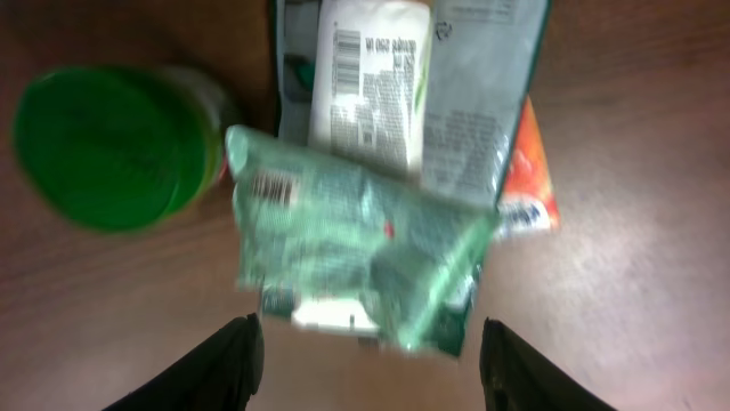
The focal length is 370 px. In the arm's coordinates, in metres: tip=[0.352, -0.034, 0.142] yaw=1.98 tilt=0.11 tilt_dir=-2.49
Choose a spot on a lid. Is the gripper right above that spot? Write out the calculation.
Lid: at (97, 147)
Spot straight below the gripper: (366, 228)
Error right in the picture ≈ -0.105 m
Error up in the picture ≈ 0.038 m
Picture right, in the arm's axes = (cos(yaw), sin(yaw)) = (cos(1.98), sin(1.98)) = (-0.398, 0.917)
Picture up, in the arm's axes = (-sin(yaw), cos(yaw)) = (-0.917, -0.398)
Move = error right × picture right + error up × picture up = -0.105 × (-0.398, 0.917) + 0.038 × (-0.917, -0.398) = (0.007, -0.111) m
Target = tip + move = (0.352, -0.034) + (0.007, -0.111) = (0.359, -0.145) m
Distance to move = √(0.007² + (-0.111)²) = 0.111 m
Lined up (within 0.02 m)? 0.111 ≥ 0.02, so no
